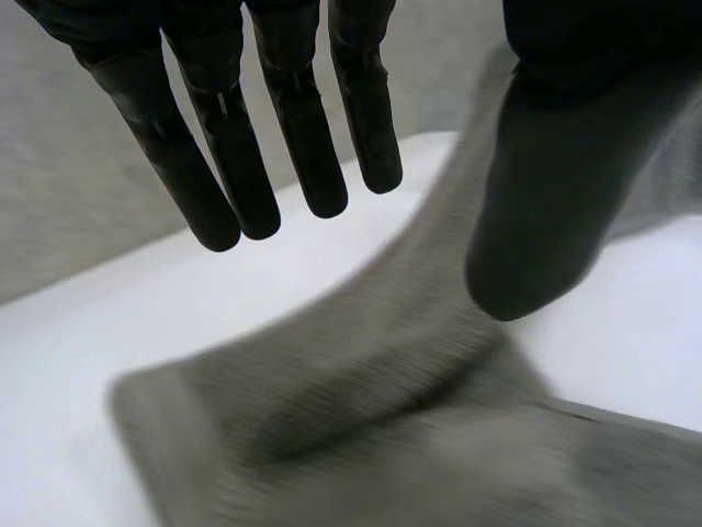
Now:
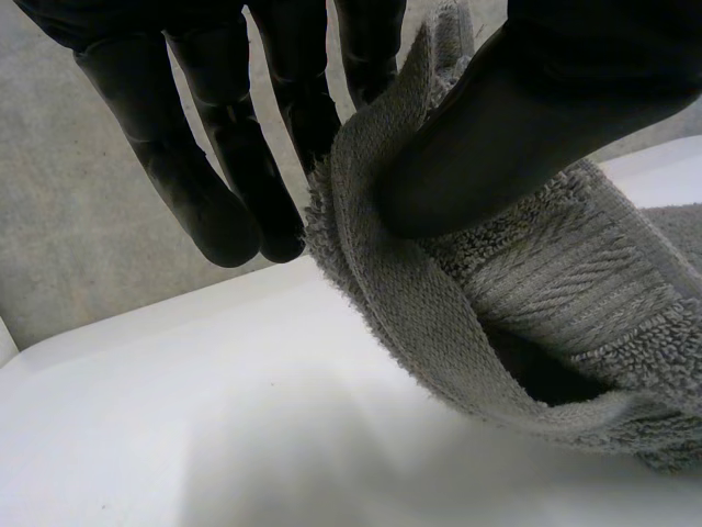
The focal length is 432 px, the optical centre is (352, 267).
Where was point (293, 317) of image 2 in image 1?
[8, 377]
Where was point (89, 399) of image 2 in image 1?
out of view
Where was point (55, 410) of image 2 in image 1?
out of view
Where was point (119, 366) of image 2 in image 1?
out of view
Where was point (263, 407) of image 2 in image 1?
out of view
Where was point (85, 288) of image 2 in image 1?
out of view
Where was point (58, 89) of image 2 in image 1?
out of view
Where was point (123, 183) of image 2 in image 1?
out of view
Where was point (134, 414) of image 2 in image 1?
out of view
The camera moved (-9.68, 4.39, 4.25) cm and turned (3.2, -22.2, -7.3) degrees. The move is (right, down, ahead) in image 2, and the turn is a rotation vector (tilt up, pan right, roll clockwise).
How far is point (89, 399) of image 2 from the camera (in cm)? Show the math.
Match in image 1: out of view, so can't triangulate
Depth by eye ≈ 36.2 cm
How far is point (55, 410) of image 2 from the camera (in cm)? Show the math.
Match in image 1: out of view, so can't triangulate
Depth by eye ≈ 36.1 cm
